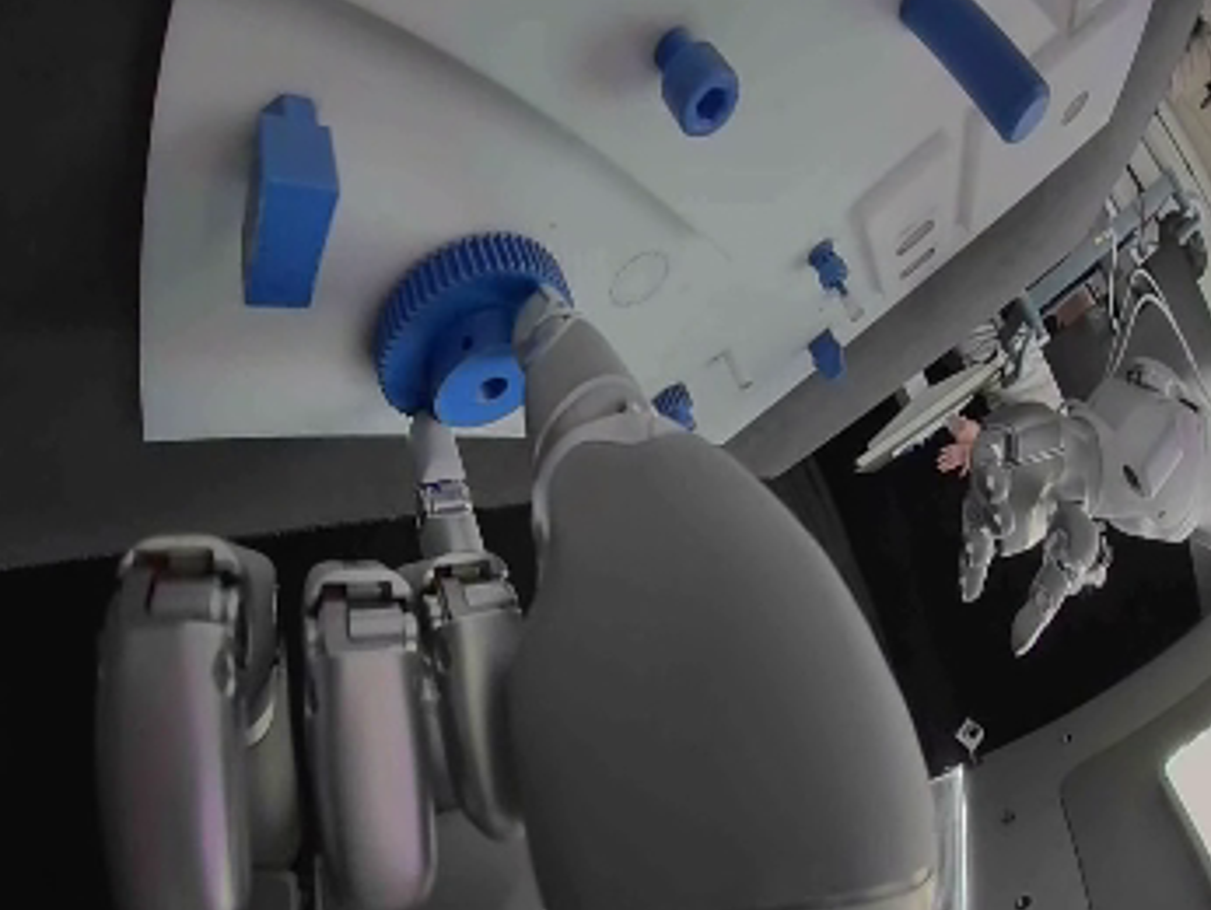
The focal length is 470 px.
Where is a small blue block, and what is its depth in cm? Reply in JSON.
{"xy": [288, 204], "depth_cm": 5.7}
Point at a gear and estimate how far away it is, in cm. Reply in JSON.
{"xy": [453, 337], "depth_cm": 11.5}
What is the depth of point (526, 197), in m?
0.11
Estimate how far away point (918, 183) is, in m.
0.15
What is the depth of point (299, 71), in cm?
6.0
